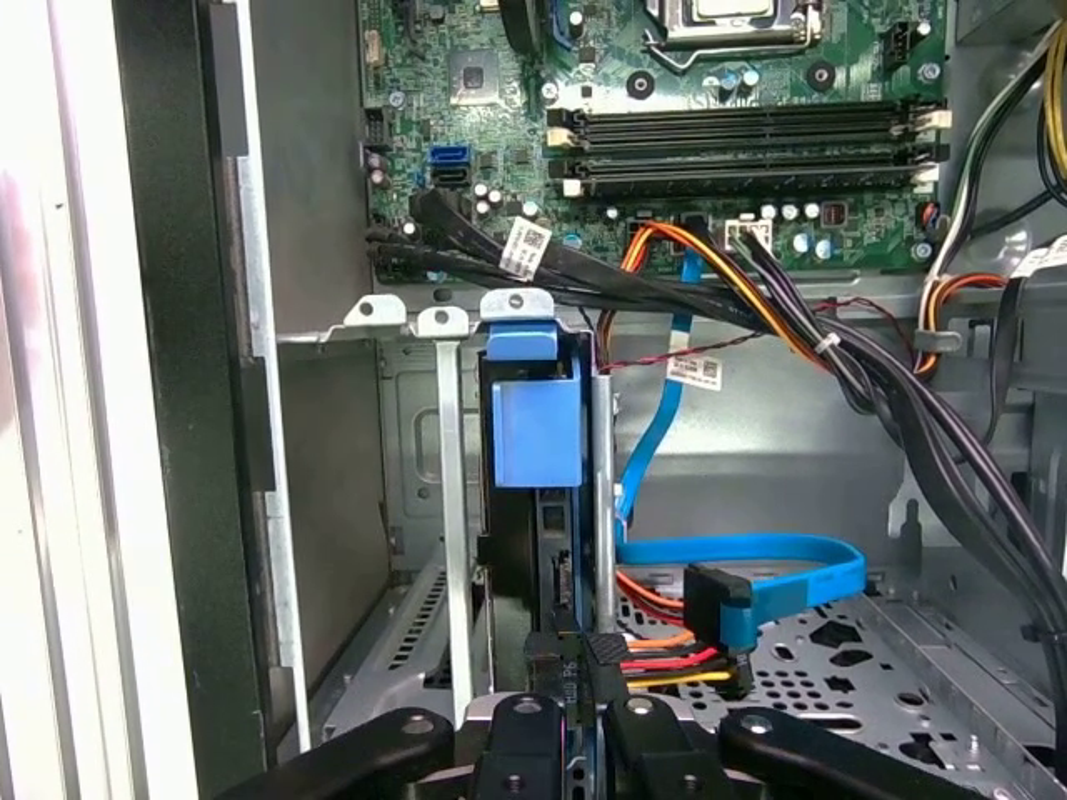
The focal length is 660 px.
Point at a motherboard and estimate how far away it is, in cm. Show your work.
Position in the image: (787, 120)
Endpoints: (365, 135), (944, 135)
Span in pixels = 944 − 365 = 579 px
True span ≈ 23.8 cm
Depth = focal length × true span ÷ span in pixels = 660 × 23.8 ÷ 579 = 27.1 cm
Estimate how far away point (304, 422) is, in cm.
22.3
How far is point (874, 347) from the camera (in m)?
0.235
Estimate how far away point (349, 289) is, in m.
0.268
